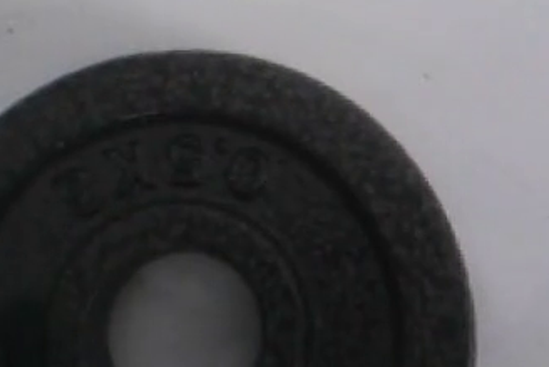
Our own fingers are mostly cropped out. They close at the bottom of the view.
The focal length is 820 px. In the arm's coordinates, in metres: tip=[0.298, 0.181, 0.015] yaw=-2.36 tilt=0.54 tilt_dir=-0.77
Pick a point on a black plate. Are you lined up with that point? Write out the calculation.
Black plate: pixel (328, 185)
Going straight down, the gripper lands at: (319, 362)
Error right in the image ≈ 0.001 m
Error up in the image ≈ 0.025 m
Image right, in the arm's axes = (cos(yaw), sin(yaw)) = (cos(-2.36), sin(-2.36)) = (-0.710, -0.704)
Image up, in the arm's axes = (-sin(yaw), cos(yaw)) = (0.704, -0.710)
Move = error right · image right + error up · image up = 0.001 · (-0.710, -0.704) + 0.025 · (0.704, -0.710) = (0.017, -0.018) m
New position = tip + move = (0.298, 0.181) + (0.017, -0.018) = (0.315, 0.163) m
Distance to move = √(0.017² + (-0.018)²) = 0.025 m
Lined up (within 0.02 m)? 0.025 ≥ 0.02, so no
